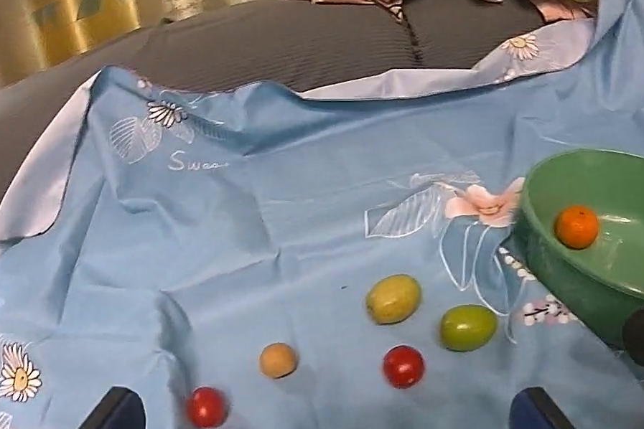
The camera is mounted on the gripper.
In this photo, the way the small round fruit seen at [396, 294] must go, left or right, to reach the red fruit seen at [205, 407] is left.
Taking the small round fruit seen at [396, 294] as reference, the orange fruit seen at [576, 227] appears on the right side in the photo.
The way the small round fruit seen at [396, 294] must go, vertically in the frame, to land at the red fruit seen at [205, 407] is down.
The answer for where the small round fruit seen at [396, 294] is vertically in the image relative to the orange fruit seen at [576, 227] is down.
